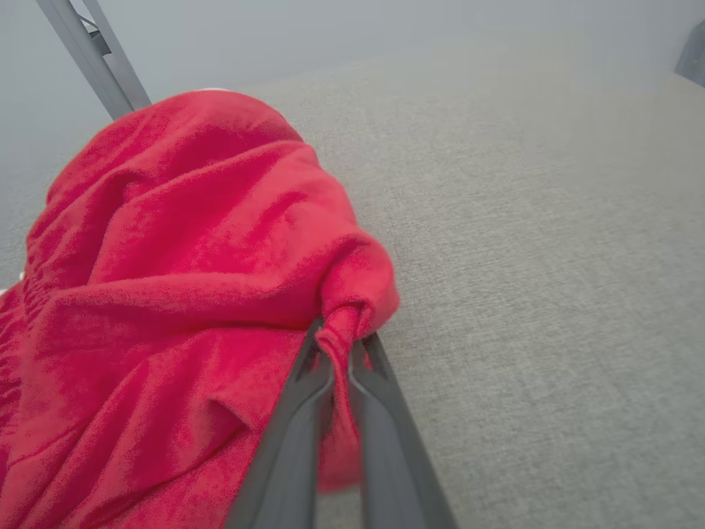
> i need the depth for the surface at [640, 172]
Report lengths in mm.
Depth: 184 mm.
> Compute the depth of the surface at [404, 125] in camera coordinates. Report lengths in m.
That's 0.239 m.
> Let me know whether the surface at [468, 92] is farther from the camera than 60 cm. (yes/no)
No
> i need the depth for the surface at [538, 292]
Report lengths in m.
Depth: 0.142 m.
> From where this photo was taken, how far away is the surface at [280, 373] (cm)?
Maybe 9.8 cm.
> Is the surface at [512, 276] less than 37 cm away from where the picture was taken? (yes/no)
Yes
